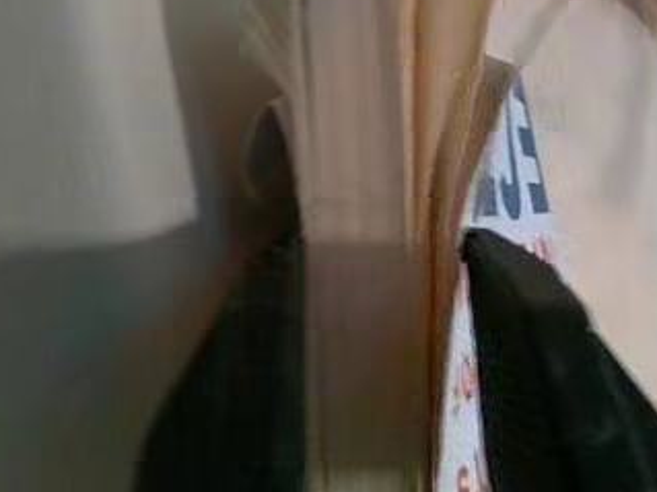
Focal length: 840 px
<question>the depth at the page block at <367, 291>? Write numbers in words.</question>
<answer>Four inches.</answer>
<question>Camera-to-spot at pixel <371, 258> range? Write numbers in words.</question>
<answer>Four inches.</answer>
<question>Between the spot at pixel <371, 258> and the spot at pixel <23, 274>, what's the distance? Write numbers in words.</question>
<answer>Two inches.</answer>
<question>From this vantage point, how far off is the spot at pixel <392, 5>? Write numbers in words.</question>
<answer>Four inches.</answer>
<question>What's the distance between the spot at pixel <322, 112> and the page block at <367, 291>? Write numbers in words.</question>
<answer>One inch.</answer>
